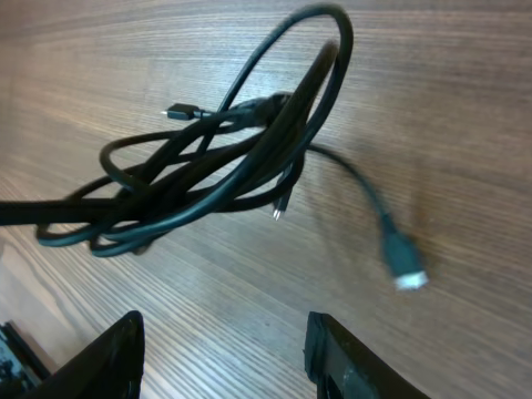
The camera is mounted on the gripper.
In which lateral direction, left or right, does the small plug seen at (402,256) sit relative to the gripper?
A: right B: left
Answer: A: right
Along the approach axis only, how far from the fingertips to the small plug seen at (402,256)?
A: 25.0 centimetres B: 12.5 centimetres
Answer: B: 12.5 centimetres
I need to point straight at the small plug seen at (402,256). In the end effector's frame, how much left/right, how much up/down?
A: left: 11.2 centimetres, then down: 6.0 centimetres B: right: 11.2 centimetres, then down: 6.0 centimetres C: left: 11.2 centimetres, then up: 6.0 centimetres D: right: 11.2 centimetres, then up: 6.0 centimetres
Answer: B: right: 11.2 centimetres, then down: 6.0 centimetres
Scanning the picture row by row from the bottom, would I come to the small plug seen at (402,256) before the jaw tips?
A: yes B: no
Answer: B: no
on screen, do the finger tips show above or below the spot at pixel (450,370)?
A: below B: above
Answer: B: above
